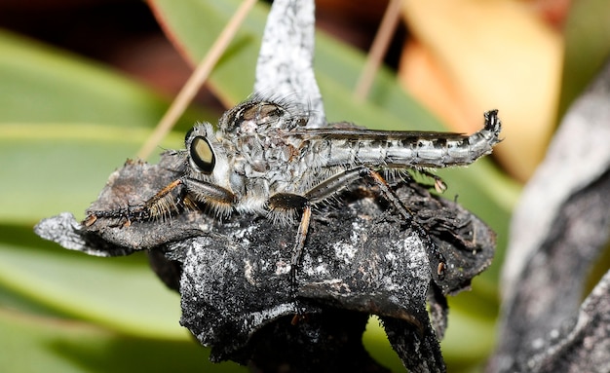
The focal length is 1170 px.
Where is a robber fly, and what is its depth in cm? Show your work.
Location: (298, 167)
Opposite edges: (88, 216), (497, 140)
Size in the image = √((497 − 88)² + (216 − 140)²) = 416 px
Real size ≈ 2.4 cm
Distance from the camera = focal length × real size / size in the image = 1170 × 2.4 / 416 = 6.8 cm
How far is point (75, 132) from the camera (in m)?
0.081
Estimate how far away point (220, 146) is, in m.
0.067
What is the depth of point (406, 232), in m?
0.062
